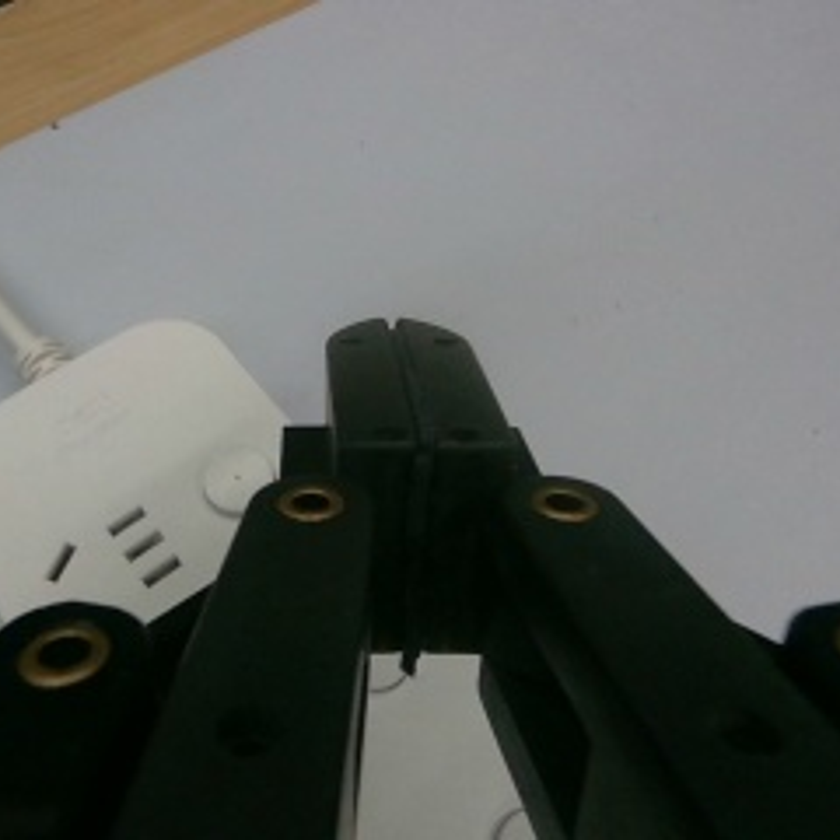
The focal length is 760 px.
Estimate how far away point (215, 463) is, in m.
0.154
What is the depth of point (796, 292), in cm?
21.9
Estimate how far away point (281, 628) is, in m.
0.061
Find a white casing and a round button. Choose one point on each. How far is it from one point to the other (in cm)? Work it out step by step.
White casing: at (110, 467), depth ≈ 15.4 cm
Round button: at (239, 470), depth ≈ 15.3 cm
Offset across the image ≈ 2.6 cm
Depth offset = 15.4 - 15.3 = 0.1 cm
Total distance = sqrt(offset across the image^2 + depth offset^2) = sqrt(2.6^2 + 0.1^2) = 2.6 cm
